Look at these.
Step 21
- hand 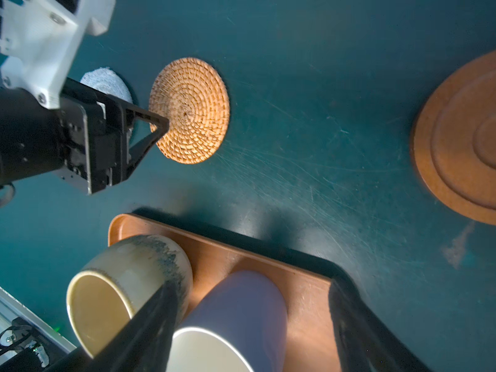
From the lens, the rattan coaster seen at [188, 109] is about 224 mm away.
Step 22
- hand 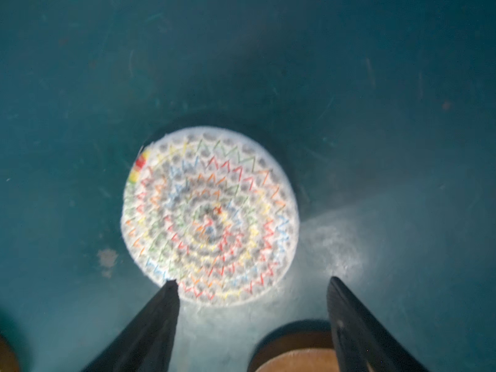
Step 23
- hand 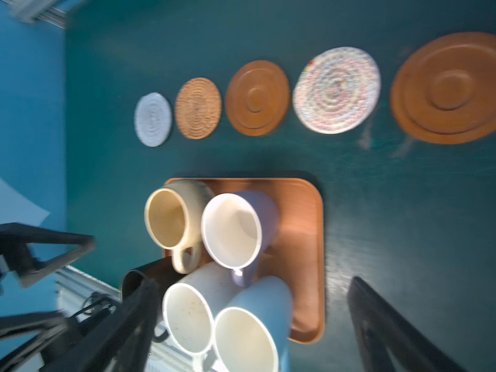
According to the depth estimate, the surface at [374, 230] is 269 mm from the camera.
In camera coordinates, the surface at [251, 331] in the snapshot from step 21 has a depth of 156 mm.
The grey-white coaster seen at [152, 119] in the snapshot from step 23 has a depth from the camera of 435 mm.
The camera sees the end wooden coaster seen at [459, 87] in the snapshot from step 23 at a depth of 217 mm.
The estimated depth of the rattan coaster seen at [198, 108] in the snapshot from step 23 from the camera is 379 mm.
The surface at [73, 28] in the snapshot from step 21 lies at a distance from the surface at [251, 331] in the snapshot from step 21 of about 223 mm.
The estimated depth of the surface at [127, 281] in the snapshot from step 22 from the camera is 151 mm.
